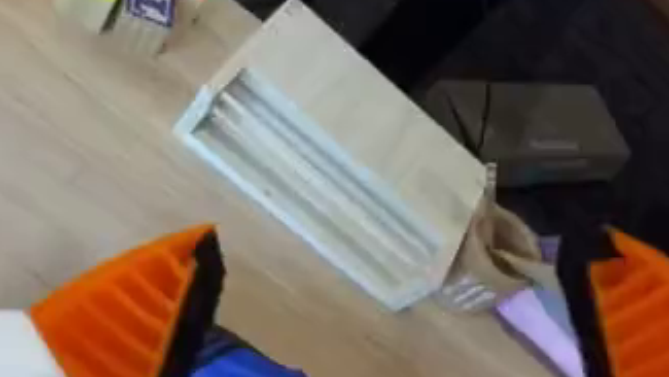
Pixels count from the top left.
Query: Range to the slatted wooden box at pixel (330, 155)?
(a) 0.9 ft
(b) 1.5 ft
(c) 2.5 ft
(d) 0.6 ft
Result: b
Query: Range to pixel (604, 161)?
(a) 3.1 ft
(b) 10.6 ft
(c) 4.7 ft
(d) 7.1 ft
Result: d
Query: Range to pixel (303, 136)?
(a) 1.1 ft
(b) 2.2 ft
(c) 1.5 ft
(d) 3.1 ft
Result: c
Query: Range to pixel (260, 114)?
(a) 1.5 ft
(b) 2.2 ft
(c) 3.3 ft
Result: a
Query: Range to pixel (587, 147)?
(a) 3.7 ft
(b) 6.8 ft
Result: b
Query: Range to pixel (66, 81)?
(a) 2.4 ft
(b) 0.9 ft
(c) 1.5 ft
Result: c
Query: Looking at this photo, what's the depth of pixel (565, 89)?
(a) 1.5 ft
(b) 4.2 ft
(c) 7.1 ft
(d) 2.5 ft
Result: c
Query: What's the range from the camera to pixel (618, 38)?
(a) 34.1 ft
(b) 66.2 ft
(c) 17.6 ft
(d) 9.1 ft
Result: d
